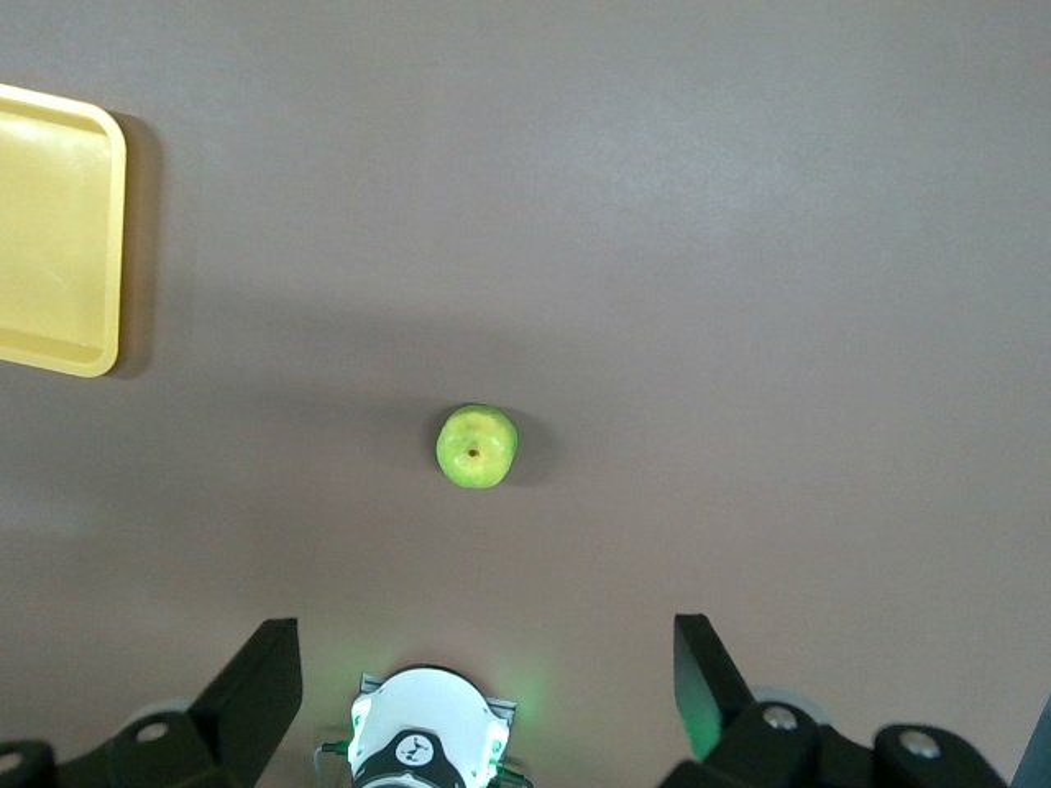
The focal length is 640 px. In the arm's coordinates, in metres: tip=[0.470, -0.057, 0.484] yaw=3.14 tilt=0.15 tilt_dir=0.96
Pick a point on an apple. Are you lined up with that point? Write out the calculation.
Apple: at (480, 435)
Spot straight below the gripper: (555, 340)
Error right in the image ≈ -0.069 m
Error up in the image ≈ -0.081 m
Image right, in the arm's axes = (cos(yaw), sin(yaw)) = (cos(3.14), sin(3.14)) = (-1.000, 0.002)
Image up, in the arm's axes = (-sin(yaw), cos(yaw)) = (-0.002, -1.000)
Move = error right × image right + error up × image up = -0.069 × (-1.000, 0.002) + (-0.081) × (-0.002, -1.000) = (0.069, 0.081) m
Target = tip + move = (0.470, -0.057) + (0.069, 0.081) = (0.539, 0.024) m
Length of the move = √(0.069² + 0.081²) = 0.106 m
Lined up (within 0.02 m)? 0.106 ≥ 0.02, so no
